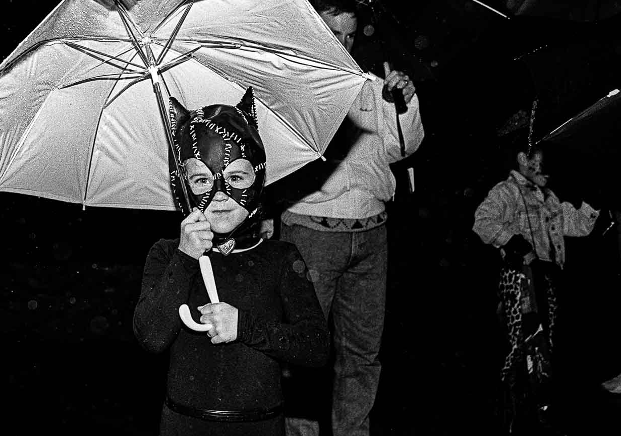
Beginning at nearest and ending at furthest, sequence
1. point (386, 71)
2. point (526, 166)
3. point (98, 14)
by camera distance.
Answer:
1. point (98, 14)
2. point (386, 71)
3. point (526, 166)

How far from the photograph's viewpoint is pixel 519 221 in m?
6.36

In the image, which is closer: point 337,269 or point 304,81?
point 304,81

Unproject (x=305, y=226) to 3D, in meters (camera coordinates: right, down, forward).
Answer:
(-0.02, 0.04, 5.09)

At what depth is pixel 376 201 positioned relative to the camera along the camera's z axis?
17.1ft

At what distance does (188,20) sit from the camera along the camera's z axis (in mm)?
3364

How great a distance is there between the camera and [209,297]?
3.18 m

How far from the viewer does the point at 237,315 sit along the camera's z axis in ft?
10.2

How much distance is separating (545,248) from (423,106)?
3387mm

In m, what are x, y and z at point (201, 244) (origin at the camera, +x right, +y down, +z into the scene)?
(-0.34, 0.08, 3.13)

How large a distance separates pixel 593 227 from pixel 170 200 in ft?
12.8

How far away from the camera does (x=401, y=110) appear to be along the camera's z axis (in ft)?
16.5

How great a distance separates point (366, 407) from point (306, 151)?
82.6 inches

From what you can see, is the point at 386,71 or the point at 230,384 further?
the point at 386,71

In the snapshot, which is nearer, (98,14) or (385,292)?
(98,14)

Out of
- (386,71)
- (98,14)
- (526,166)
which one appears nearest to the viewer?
(98,14)

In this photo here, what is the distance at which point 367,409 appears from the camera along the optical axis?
17.3 feet

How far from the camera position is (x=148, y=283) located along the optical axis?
3327mm

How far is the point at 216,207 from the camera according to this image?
3.22 meters

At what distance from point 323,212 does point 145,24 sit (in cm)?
198

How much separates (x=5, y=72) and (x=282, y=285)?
46.5 inches

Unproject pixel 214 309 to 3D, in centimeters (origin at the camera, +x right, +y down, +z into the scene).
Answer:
(-30, 28, 308)

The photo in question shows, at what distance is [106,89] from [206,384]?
1.09 m
